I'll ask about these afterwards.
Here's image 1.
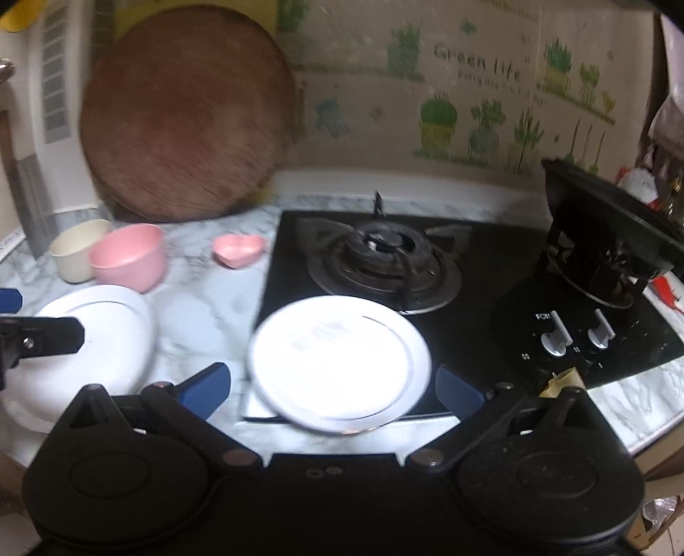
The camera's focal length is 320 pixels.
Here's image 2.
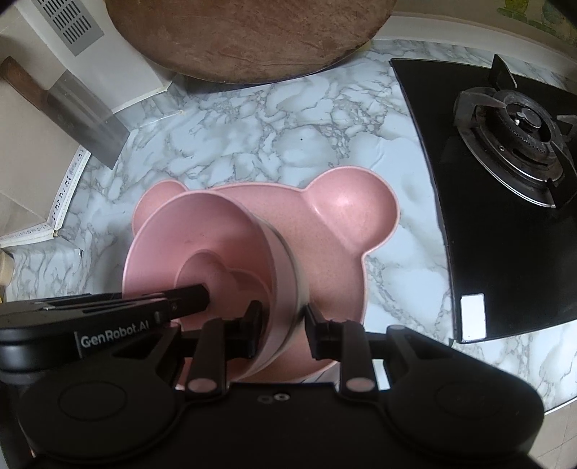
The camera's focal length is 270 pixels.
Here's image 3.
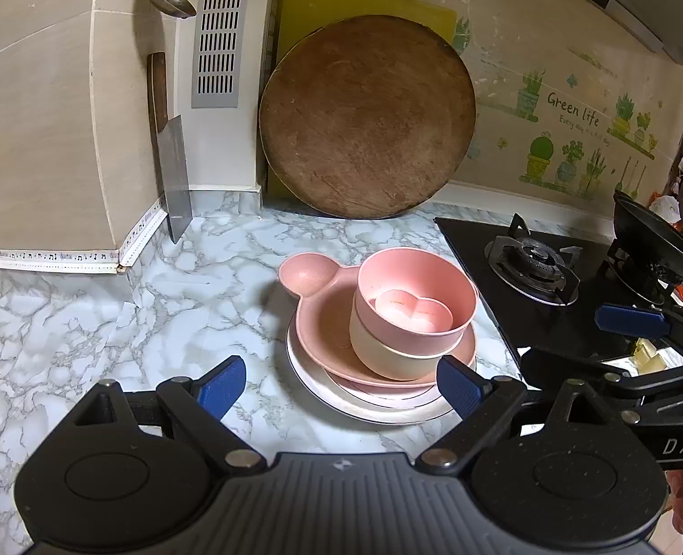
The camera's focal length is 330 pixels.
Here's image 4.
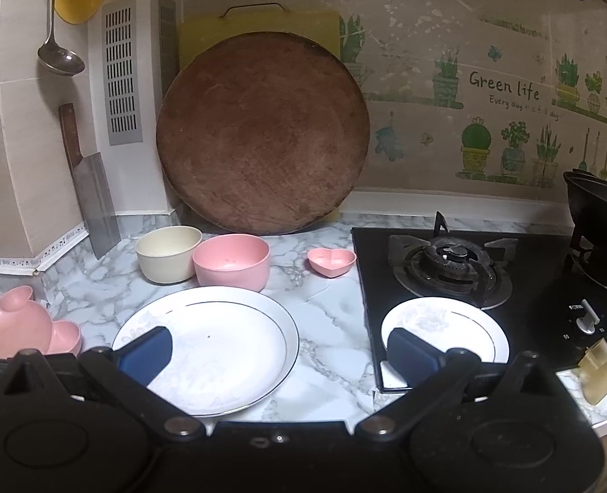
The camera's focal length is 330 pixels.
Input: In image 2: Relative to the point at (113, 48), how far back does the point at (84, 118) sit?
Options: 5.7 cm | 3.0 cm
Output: 5.7 cm
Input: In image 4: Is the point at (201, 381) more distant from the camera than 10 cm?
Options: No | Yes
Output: Yes
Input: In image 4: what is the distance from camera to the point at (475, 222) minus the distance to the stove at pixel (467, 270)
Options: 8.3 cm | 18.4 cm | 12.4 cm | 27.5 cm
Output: 27.5 cm
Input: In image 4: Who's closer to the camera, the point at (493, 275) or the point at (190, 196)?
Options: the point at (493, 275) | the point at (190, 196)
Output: the point at (493, 275)
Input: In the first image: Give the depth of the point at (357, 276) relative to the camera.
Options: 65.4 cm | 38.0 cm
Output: 38.0 cm
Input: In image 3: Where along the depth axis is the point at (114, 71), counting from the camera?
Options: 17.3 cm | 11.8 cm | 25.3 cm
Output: 25.3 cm
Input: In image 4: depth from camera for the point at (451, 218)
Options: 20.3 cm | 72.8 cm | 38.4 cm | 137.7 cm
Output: 72.8 cm
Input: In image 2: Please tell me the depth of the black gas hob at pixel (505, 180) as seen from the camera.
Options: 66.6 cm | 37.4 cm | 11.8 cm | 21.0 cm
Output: 21.0 cm
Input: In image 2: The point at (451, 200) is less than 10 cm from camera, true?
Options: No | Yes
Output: No
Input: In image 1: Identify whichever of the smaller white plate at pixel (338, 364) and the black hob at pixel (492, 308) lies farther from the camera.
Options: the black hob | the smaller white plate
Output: the black hob
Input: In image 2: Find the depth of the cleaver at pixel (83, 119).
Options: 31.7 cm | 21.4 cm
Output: 31.7 cm
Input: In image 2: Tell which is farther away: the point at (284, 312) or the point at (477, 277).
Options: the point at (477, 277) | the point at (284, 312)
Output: the point at (477, 277)
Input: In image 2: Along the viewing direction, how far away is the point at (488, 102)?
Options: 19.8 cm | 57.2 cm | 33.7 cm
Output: 19.8 cm
